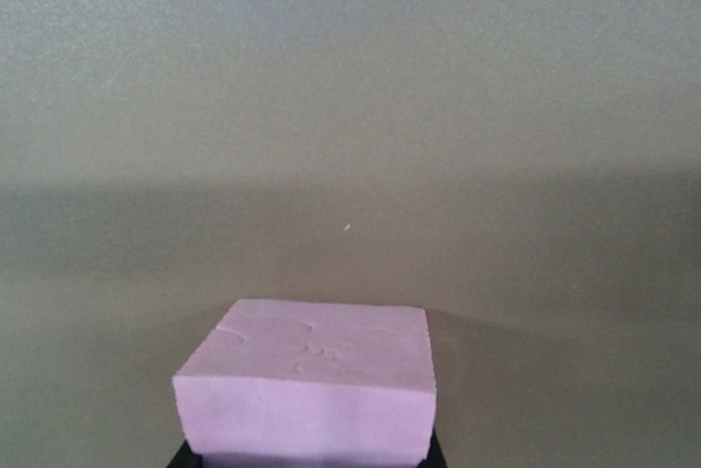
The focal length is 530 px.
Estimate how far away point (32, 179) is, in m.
0.169
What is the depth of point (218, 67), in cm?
15.4
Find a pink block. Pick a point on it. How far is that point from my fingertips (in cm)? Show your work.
Where the fingertips would meet: at (314, 466), depth ≈ 16.4 cm
Pink block: at (306, 400), depth ≈ 12.3 cm
Ahead = object depth − fingertip depth = 12.3 − 16.4 = -4.1 cm
Right of the fingertips ≈ 0.1 cm
Down from the fingertips ≈ -3.1 cm
Straight-line distance = √(ahead² + right² + down²) = √((-4.1)² + 0.1² + (-3.1)²) = 5.1 cm
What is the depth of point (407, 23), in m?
0.146
